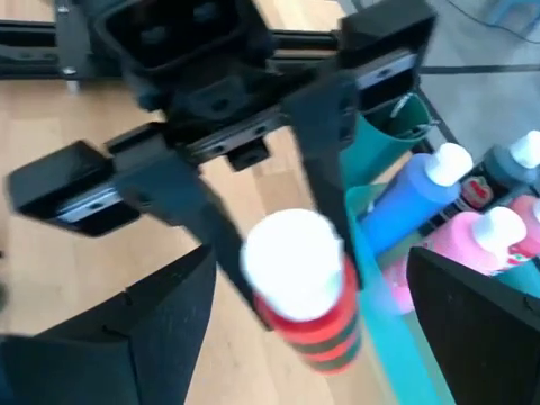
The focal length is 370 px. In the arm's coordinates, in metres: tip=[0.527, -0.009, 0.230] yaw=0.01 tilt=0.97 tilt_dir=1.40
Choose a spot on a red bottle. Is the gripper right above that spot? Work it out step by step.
Red bottle: pixel (299, 271)
Going straight down, the gripper lands at: (316, 262)
Offset right in the image ≈ -0.009 m
Offset up in the image ≈ -0.007 m
Image right, in the arm's axes = (cos(yaw), sin(yaw)) = (cos(0.01), sin(0.01)) = (1.000, 0.010)
Image up, in the arm's axes = (-sin(yaw), cos(yaw)) = (-0.010, 1.000)
Move = offset right × image right + offset up × image up = -0.009 × (1.000, 0.010) + (-0.007) × (-0.010, 1.000) = (-0.009, -0.007) m
Target = tip + move = (0.527, -0.009) + (-0.009, -0.007) = (0.518, -0.016) m
Length of the move = √((-0.009)² + (-0.007)²) = 0.011 m
Lined up (within 0.02 m)? 0.011 < 0.02, so yes
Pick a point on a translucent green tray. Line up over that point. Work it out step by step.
Translucent green tray: pixel (412, 370)
Going straight down, the gripper lands at: (316, 262)
Offset right in the image ≈ 0.149 m
Offset up in the image ≈ 0.005 m (measured parallel to the ground, though from here the point appears below the landing spot)
Image right, in the arm's axes = (cos(yaw), sin(yaw)) = (cos(0.01), sin(0.01)) = (1.000, 0.010)
Image up, in the arm's axes = (-sin(yaw), cos(yaw)) = (-0.010, 1.000)
Move = offset right × image right + offset up × image up = 0.149 × (1.000, 0.010) + 0.005 × (-0.010, 1.000) = (0.149, 0.006) m
Target = tip + move = (0.527, -0.009) + (0.149, 0.006) = (0.676, -0.003) m
Length of the move = √(0.149² + 0.006²) = 0.149 m
Lined up to begin with (within 0.02 m)? 0.149 ≥ 0.02, so no
